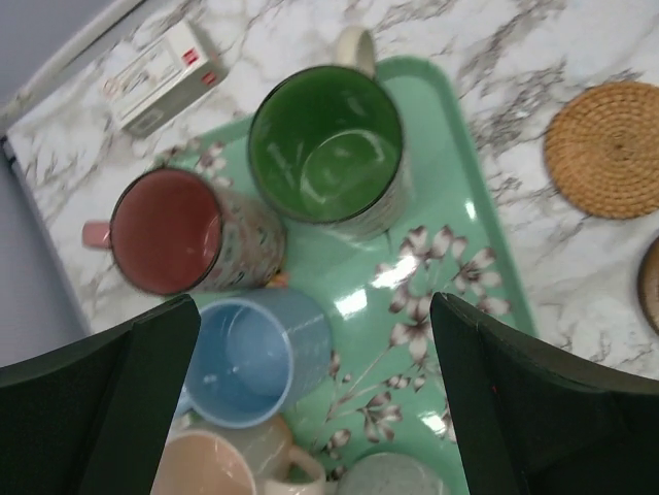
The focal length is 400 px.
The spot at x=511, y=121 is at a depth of 33.4 cm.
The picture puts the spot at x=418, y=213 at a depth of 34.3 cm.
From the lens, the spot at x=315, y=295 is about 35.9 cm away.
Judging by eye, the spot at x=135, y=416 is 10.1 cm from the camera.
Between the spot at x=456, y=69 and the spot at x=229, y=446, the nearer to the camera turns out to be the spot at x=229, y=446.
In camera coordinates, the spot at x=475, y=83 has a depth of 34.2 cm.
